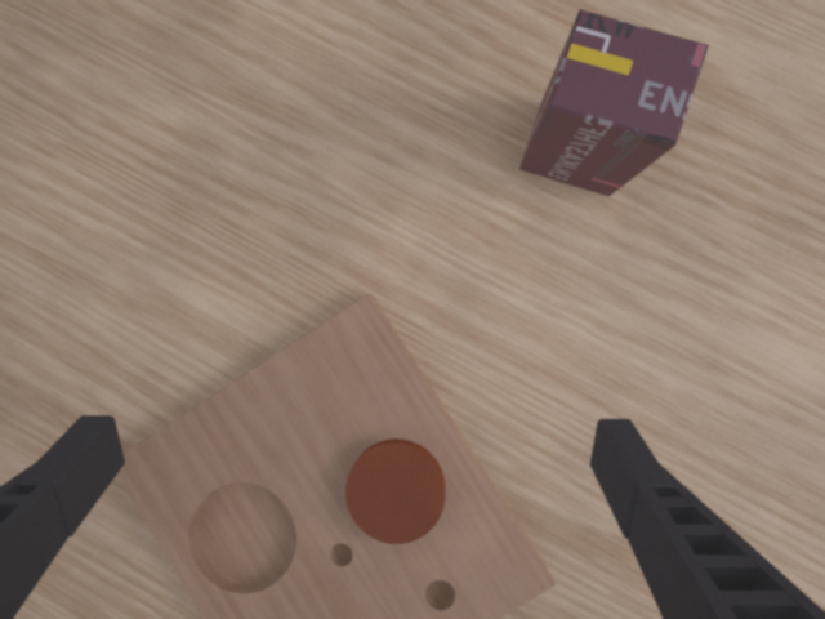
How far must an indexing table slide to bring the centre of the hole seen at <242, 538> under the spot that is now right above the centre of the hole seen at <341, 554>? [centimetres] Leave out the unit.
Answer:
4
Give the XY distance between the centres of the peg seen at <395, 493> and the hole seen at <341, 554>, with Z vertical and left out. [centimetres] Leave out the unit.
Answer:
3
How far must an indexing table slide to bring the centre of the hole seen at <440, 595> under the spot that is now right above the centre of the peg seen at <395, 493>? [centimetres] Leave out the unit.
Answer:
4
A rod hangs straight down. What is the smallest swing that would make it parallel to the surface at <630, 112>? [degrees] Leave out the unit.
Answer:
90
